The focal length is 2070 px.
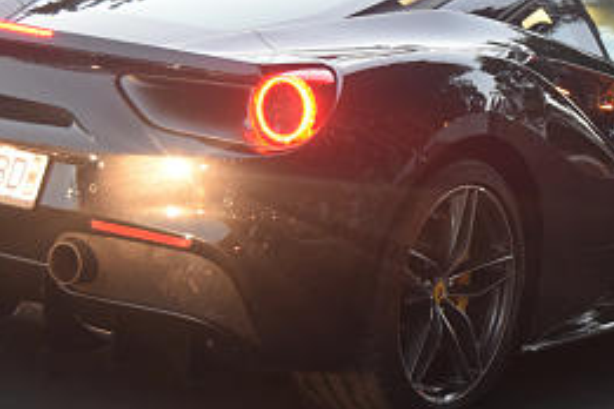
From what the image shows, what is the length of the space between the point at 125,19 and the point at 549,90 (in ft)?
3.68

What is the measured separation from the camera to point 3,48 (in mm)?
5007

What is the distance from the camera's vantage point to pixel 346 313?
190 inches

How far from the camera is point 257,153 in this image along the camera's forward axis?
4.66 m

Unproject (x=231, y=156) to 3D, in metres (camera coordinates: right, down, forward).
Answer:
(-0.17, -0.11, 4.66)

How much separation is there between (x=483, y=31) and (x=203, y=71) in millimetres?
954

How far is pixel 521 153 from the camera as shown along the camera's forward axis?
5.25 metres

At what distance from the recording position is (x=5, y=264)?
4899 millimetres

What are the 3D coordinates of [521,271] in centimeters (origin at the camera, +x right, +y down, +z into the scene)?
(56, 18, 537)

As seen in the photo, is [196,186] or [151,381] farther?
[151,381]

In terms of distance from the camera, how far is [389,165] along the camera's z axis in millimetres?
4831

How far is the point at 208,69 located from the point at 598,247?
1435mm

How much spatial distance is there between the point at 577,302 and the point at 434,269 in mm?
632

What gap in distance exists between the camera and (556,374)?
602cm

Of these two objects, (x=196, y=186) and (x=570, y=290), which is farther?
(x=570, y=290)

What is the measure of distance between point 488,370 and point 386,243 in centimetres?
68

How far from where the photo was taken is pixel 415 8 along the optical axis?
5.37 metres

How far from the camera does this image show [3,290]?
16.2ft

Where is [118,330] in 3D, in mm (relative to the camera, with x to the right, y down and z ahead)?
(-440, 294, 4859)

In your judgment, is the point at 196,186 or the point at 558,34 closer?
the point at 196,186

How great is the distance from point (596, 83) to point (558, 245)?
19.1 inches
